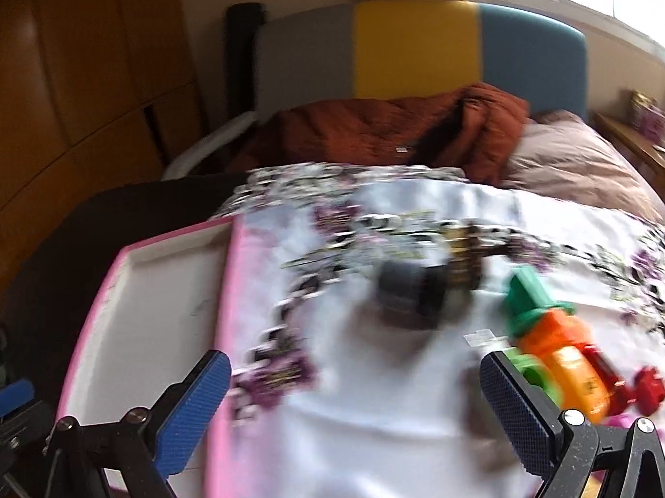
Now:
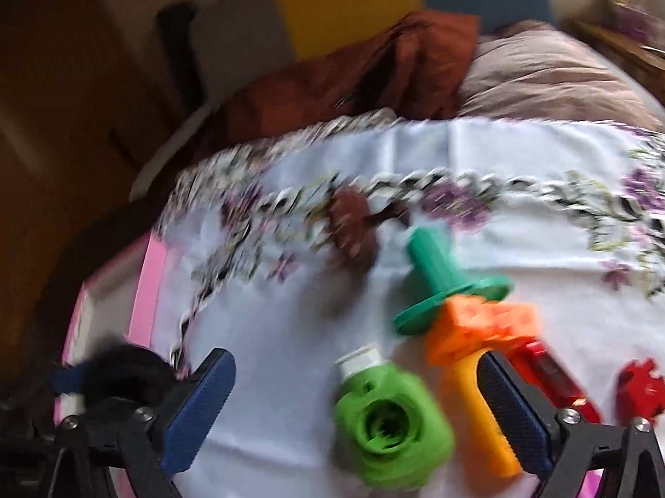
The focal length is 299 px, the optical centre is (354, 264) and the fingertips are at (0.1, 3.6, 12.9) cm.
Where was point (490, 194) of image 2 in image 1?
[549, 251]
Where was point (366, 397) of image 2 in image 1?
[517, 365]
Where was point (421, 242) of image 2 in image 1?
[525, 273]
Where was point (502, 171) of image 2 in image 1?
[555, 237]
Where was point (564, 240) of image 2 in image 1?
[596, 290]
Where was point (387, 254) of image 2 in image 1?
[486, 279]
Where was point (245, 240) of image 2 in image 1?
[353, 245]
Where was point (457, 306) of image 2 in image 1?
[557, 315]
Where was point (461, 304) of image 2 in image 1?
[558, 313]
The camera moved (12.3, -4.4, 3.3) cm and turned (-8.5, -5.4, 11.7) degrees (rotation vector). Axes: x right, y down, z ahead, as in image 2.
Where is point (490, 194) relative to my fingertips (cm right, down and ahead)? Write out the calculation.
Match in image 1: (549, 251)
Lens distortion: too large to triangulate
Depth: about 22.7 cm
Right of the camera: about 11.3 cm
Down from the camera: about -5.9 cm
Offset = (right, down, depth) - fingertips = (11.3, -5.9, 22.7) - (0.1, 3.6, 12.9) = (11.2, -9.5, 9.8) cm
Between the fingers? no
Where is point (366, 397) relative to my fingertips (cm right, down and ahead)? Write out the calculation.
Match in image 1: (517, 365)
Lens distortion: too large to triangulate
Depth: about 13.0 cm
Right of the camera: about 0.5 cm
Down from the camera: about 6.2 cm
Offset = (right, down, depth) - fingertips = (0.5, 6.2, 13.0) - (0.1, 3.6, 12.9) = (0.4, 2.6, 0.1) cm
Between the fingers? no
